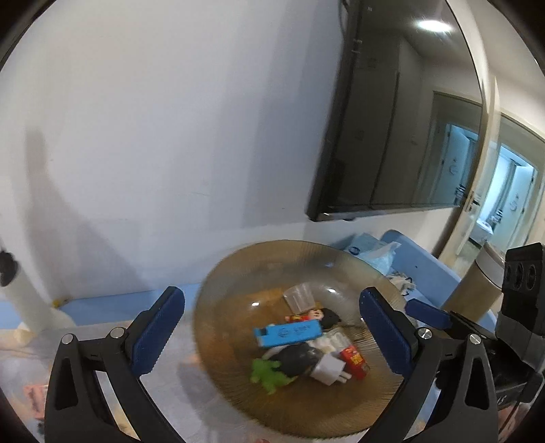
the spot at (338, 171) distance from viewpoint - 17 centimetres
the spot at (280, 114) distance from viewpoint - 21 centimetres
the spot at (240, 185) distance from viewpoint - 23 centimetres
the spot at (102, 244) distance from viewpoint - 18 centimetres
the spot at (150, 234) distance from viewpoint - 21 centimetres
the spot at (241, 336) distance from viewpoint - 21 centimetres
